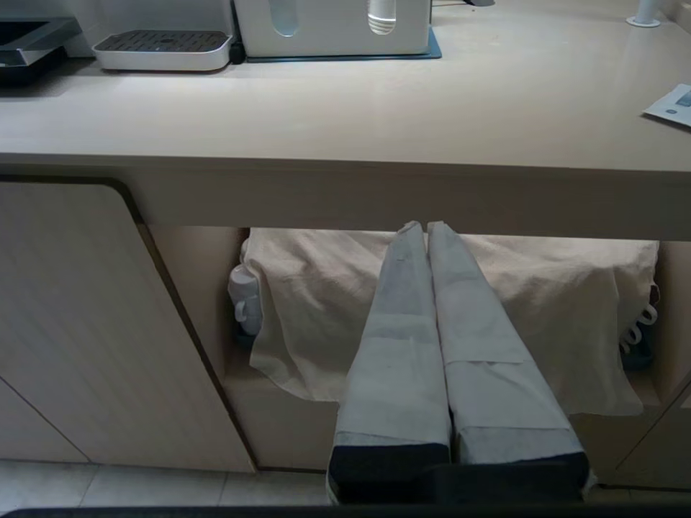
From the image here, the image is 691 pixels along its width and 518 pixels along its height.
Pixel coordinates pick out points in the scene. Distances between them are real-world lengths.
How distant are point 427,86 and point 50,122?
0.483 meters

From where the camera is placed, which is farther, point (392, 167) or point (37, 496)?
point (37, 496)

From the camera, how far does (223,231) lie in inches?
33.38

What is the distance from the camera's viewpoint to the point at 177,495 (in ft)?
3.770

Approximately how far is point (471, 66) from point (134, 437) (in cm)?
101.6

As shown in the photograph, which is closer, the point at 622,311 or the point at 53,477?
the point at 622,311

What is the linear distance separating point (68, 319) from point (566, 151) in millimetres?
764

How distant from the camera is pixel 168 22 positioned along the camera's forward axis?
759mm

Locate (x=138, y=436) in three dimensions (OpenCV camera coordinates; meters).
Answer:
(-0.451, 0.389, 1.058)

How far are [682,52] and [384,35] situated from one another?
0.471 m

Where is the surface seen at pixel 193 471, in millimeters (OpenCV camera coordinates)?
(-373, 527, 1185)

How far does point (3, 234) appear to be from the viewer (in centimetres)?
65.3

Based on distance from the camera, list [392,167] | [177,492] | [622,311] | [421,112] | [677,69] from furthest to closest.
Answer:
[177,492] > [622,311] > [677,69] > [421,112] > [392,167]

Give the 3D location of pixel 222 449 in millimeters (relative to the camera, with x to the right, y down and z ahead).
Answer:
(-273, 424, 1061)

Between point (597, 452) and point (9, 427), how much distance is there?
1292 millimetres

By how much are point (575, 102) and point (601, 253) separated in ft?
0.978

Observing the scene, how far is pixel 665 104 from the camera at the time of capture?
562 mm

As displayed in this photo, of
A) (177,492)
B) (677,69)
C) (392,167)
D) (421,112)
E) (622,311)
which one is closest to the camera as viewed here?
(392,167)

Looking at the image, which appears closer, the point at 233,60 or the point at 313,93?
the point at 313,93

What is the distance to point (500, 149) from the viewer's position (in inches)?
20.17

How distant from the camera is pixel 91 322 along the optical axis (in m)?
0.774

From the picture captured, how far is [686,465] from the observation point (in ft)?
3.090

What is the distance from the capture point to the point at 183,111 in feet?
2.019
